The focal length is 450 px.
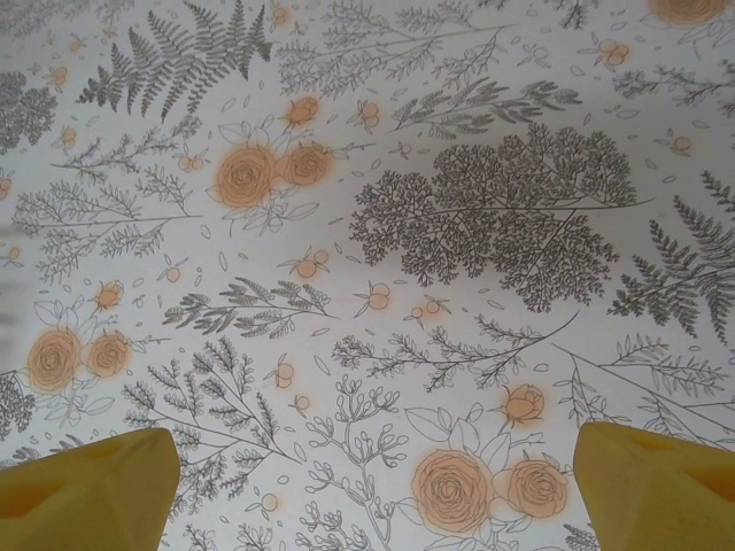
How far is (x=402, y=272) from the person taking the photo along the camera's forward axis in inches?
9.97

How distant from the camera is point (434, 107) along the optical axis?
27.3cm

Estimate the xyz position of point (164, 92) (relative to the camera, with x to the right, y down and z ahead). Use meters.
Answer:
(-0.148, -0.132, 0.320)

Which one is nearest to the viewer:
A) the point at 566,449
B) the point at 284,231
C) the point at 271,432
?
the point at 566,449

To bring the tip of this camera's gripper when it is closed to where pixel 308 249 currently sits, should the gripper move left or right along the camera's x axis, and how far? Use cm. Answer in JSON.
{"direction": "left", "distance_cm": 3.9}

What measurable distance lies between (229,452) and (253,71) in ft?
0.810

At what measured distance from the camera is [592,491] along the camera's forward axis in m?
0.088

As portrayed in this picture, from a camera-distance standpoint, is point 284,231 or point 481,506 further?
point 284,231

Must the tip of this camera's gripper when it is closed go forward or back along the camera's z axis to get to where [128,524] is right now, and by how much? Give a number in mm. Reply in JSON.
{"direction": "back", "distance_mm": 17}

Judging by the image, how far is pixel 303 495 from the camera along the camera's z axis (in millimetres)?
237

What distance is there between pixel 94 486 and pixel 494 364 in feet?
0.643

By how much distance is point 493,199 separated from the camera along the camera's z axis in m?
0.252

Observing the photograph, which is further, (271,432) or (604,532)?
(271,432)

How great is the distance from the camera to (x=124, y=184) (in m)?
0.309

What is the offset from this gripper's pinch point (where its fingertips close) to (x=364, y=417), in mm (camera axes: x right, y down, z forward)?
(-5, 40, 146)

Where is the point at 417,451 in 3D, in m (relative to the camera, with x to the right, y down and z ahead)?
(0.024, 0.091, 0.230)

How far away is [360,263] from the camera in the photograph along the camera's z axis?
26.0 centimetres

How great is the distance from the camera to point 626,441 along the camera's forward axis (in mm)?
79

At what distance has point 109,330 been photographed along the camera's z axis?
0.933 ft

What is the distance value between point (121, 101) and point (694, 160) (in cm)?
37.3

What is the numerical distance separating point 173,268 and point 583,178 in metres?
0.250

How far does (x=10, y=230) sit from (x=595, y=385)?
39.5 centimetres

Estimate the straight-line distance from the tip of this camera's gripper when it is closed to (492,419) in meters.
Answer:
0.151

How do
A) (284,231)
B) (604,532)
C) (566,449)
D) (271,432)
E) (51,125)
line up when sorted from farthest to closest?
(51,125) → (284,231) → (271,432) → (566,449) → (604,532)

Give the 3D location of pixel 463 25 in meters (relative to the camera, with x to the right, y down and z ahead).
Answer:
(0.058, -0.158, 0.281)

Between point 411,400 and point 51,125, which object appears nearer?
point 411,400

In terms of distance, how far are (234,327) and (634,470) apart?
0.754 ft
